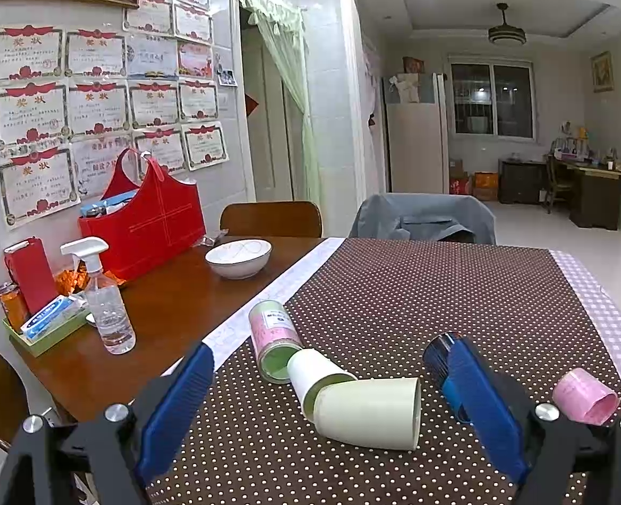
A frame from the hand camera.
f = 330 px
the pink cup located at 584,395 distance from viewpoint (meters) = 0.243
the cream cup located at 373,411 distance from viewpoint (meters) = 0.280
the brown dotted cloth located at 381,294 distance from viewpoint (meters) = 0.647
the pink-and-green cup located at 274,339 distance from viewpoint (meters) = 0.428
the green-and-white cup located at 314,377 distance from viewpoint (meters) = 0.348
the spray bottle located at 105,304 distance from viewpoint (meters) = 0.503
